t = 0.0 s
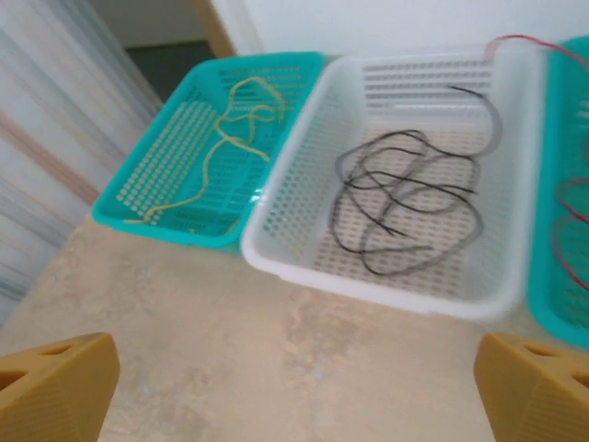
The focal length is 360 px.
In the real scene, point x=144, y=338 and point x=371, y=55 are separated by 50.3 cm, point to point.
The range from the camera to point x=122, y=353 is 49.1 cm.
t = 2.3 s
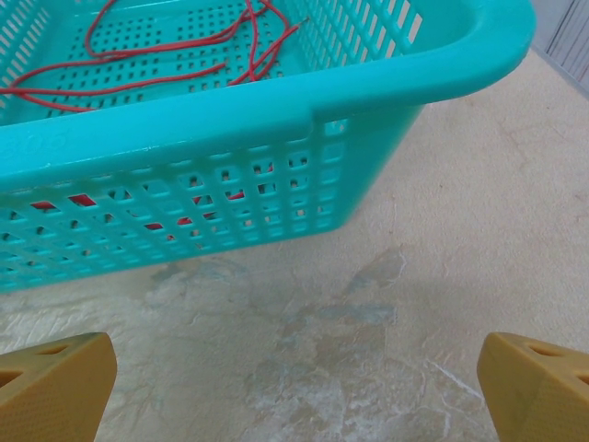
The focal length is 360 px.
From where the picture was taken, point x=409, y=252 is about 17.0 cm away.
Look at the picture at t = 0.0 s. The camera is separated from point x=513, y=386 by 7.9 cm.
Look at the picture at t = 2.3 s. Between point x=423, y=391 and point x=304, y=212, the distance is 8.1 cm.
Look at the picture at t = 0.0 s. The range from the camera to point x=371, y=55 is 50.7 cm.
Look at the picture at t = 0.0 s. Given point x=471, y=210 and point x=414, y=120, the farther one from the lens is point x=414, y=120.
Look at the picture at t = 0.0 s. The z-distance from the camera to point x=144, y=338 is 49.3 cm.
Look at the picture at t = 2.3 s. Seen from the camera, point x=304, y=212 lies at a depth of 14.7 cm.
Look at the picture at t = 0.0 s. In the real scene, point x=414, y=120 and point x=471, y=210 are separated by 17.4 cm, point to point.
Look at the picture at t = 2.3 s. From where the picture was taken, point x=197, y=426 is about 13.3 cm away.
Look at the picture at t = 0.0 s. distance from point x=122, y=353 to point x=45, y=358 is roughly 47.7 cm
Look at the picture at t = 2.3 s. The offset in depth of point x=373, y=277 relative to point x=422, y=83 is 8.9 cm.
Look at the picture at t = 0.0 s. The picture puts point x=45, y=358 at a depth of 7.7 cm.
